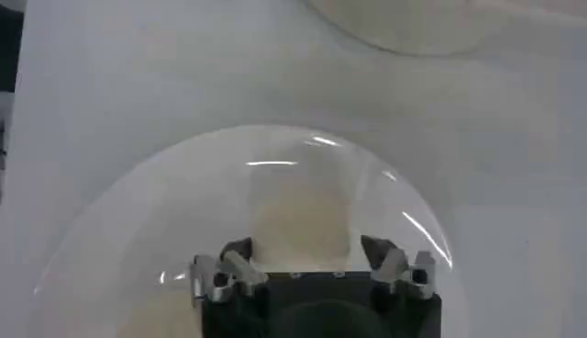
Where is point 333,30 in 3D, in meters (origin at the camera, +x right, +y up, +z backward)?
(0.031, 0.122, -0.257)

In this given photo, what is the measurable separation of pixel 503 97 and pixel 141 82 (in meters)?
0.308

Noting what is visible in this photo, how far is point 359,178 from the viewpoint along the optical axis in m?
0.235

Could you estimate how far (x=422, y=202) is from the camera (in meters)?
0.238

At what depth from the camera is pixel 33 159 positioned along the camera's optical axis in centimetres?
21.1

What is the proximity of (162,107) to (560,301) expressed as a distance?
1.228 feet

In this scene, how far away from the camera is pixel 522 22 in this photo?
0.932ft

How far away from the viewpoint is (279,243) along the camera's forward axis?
22.7 cm

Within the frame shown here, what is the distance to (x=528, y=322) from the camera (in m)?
0.260

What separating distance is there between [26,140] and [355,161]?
23.6 centimetres

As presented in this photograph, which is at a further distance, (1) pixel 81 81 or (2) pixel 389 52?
(2) pixel 389 52

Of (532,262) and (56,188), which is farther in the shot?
(532,262)

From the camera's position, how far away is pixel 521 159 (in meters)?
0.269

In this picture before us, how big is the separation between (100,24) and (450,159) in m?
0.301

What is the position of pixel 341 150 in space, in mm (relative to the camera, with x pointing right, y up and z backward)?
(34, 19, -230)

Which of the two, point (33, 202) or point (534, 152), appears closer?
point (33, 202)

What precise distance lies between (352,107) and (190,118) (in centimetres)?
13.2

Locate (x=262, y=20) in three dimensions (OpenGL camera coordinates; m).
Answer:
(-0.028, 0.127, -0.249)

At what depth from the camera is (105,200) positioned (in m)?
0.199

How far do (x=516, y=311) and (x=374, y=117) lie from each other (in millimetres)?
207

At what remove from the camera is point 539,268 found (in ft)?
0.868
